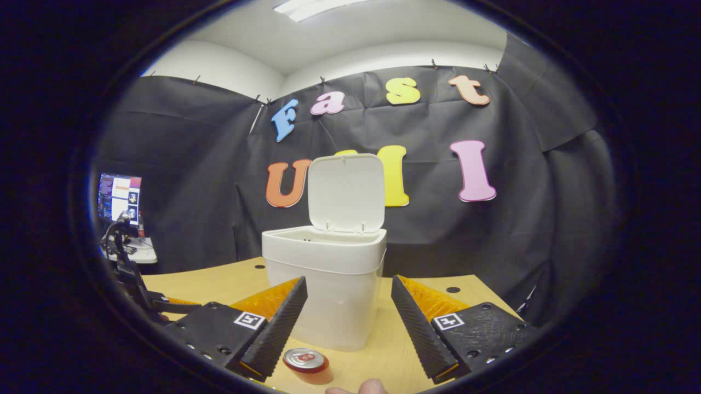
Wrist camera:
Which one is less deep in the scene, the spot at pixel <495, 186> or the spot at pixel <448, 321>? spot at pixel <448, 321>
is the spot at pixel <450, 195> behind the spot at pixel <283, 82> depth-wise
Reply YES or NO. NO
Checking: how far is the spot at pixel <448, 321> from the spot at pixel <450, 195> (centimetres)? 66.7
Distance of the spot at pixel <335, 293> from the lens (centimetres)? 22.6
